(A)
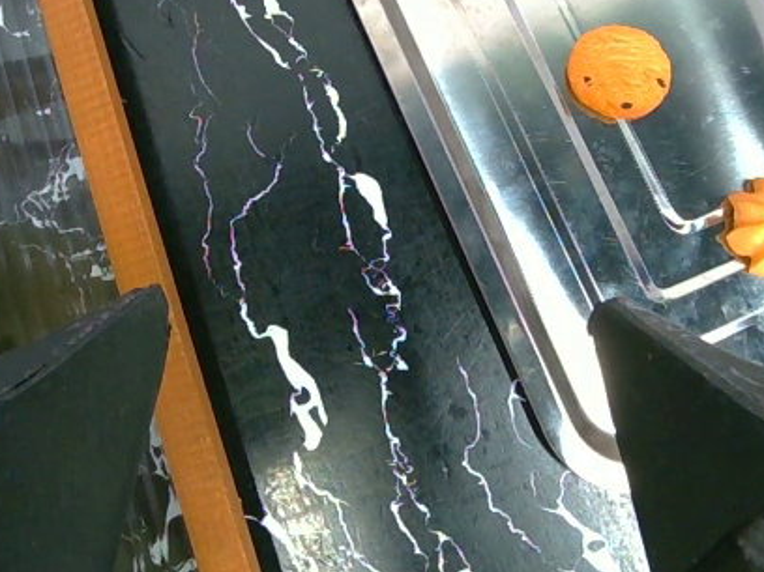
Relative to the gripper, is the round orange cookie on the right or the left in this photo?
right
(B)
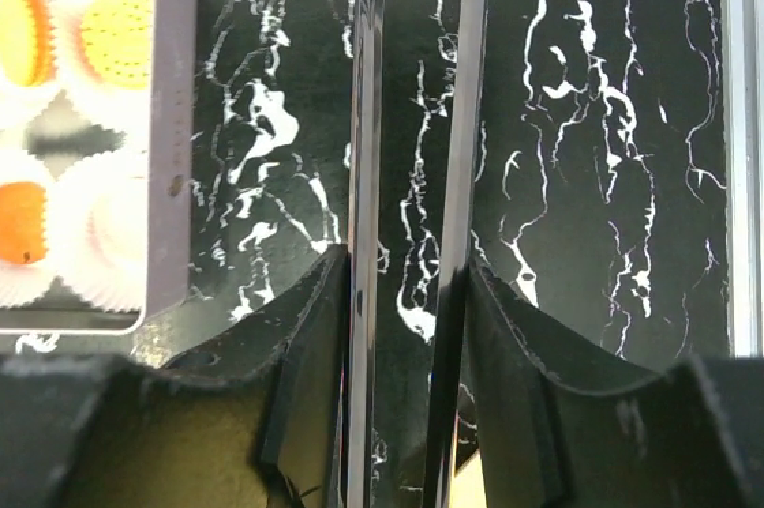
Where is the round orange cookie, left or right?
left
